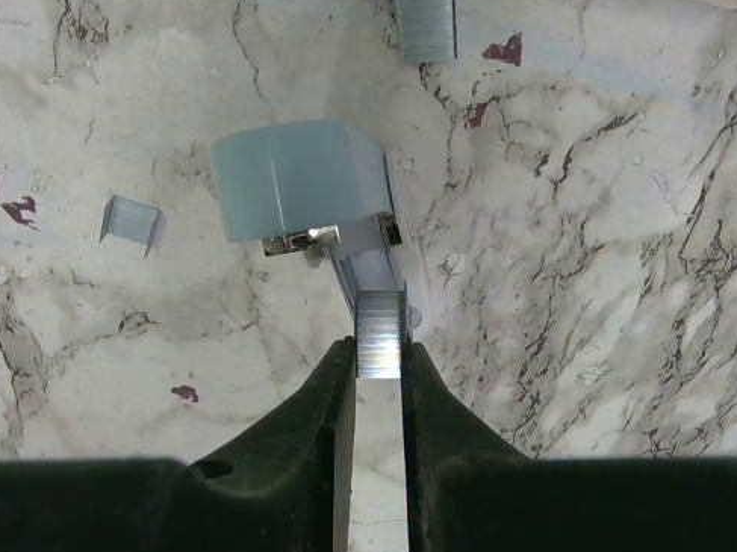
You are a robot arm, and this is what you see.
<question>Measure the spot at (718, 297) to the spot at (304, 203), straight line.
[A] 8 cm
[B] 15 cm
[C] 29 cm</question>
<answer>[B]</answer>
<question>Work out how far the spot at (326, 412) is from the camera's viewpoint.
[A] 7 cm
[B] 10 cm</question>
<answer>[B]</answer>
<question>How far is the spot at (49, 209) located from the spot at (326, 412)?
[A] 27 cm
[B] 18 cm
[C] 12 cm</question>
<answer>[C]</answer>
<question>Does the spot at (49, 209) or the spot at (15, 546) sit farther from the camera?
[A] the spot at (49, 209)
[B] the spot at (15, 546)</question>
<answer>[A]</answer>
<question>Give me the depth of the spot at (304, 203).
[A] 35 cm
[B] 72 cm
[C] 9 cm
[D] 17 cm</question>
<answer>[C]</answer>
